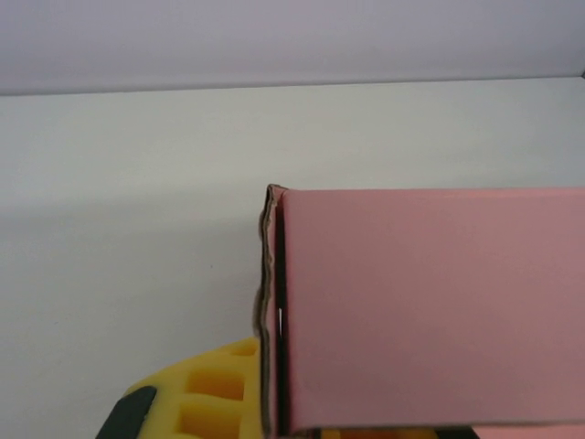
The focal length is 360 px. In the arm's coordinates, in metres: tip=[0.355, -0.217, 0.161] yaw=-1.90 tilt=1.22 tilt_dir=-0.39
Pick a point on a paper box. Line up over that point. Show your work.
Paper box: at (415, 308)
Where the gripper would land: (296, 352)
Error right in the image ≈ 0.014 m
Error up in the image ≈ -0.008 m (as if seen from straight overhead; perspective puts the point's pixel above the landing spot)
Image right, in the arm's axes = (cos(yaw), sin(yaw)) = (cos(-1.90), sin(-1.90)) = (-0.323, -0.946)
Image up, in the arm's axes = (-sin(yaw), cos(yaw)) = (0.946, -0.323)
Move = error right · image right + error up · image up = 0.014 · (-0.323, -0.946) + (-0.008) · (0.946, -0.323) = (-0.012, -0.011) m
New position = tip + move = (0.355, -0.217) + (-0.012, -0.011) = (0.343, -0.228) m
Distance to move = √((-0.012)² + (-0.011)²) = 0.016 m
Lined up to begin with (within 0.02 m)? 0.016 < 0.02, so yes
